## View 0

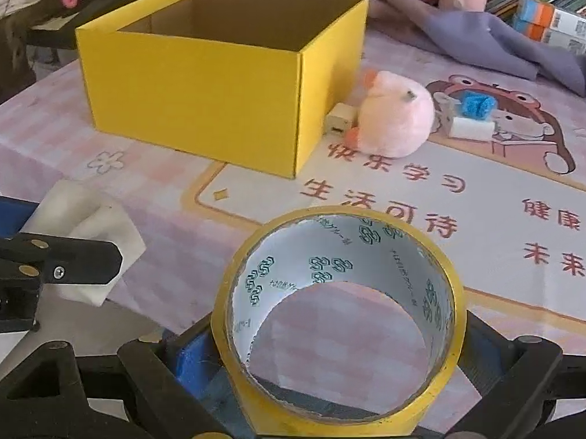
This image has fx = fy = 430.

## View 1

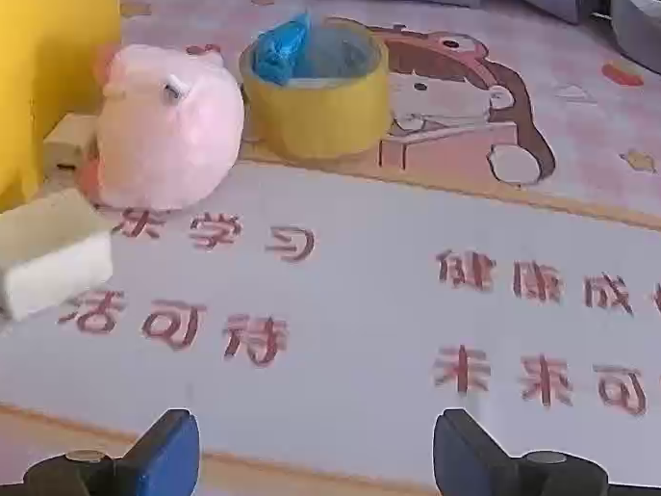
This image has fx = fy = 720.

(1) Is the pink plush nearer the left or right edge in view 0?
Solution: right
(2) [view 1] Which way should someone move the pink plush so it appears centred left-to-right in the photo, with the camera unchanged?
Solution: right
